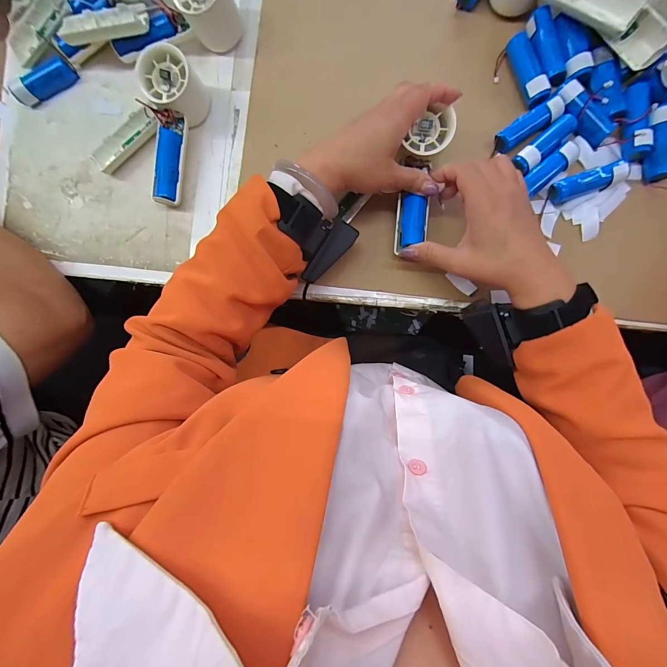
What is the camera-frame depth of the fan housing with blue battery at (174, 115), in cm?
35.0
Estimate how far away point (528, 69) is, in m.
0.329
